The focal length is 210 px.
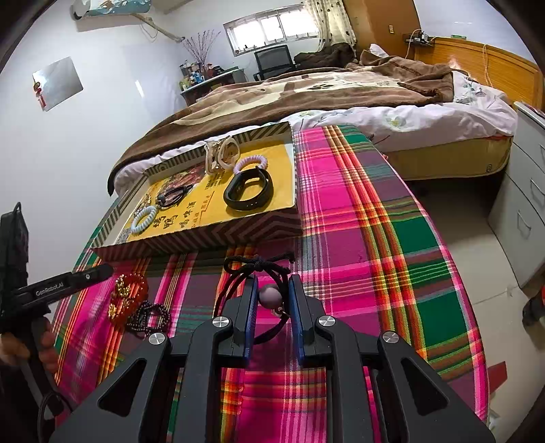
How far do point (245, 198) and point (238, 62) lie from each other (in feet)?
9.243

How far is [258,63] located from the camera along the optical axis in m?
2.012

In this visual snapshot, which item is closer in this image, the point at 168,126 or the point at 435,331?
the point at 435,331

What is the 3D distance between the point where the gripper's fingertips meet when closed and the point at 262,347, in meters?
0.046

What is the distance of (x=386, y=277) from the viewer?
5.43 inches

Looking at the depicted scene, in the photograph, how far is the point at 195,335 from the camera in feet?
0.219

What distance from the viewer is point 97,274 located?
0.573ft

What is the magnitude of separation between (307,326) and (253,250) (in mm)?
125

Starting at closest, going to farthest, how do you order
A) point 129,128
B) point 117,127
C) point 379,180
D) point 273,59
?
point 379,180 → point 117,127 → point 129,128 → point 273,59

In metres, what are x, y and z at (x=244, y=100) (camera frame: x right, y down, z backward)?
(-0.135, -0.664, -0.933)

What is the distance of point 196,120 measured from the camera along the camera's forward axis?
2.799ft

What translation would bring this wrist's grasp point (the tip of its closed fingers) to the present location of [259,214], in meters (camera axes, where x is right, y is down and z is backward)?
(-0.011, -0.048, -0.043)

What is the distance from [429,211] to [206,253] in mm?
892

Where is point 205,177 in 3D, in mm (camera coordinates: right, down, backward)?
(-106, -85, -325)

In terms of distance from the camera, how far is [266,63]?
78.67 inches

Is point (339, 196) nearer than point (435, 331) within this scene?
No

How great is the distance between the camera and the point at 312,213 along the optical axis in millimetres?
207

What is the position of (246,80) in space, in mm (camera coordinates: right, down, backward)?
(-313, -1919, -2218)

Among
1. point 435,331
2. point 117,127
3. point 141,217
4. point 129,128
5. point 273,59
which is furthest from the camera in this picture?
point 273,59

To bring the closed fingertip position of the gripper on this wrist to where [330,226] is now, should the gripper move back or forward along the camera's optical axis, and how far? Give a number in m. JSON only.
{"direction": "forward", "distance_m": 0.059}

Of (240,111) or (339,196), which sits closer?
(339,196)

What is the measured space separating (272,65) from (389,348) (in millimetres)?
2834

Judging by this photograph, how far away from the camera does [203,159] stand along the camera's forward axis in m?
0.379

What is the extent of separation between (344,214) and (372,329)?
0.365 feet

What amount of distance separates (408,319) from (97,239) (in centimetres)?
41.0

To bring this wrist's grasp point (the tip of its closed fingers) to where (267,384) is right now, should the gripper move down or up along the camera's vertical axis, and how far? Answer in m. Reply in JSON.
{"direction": "down", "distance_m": 0.065}

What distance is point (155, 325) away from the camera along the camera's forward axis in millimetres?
163
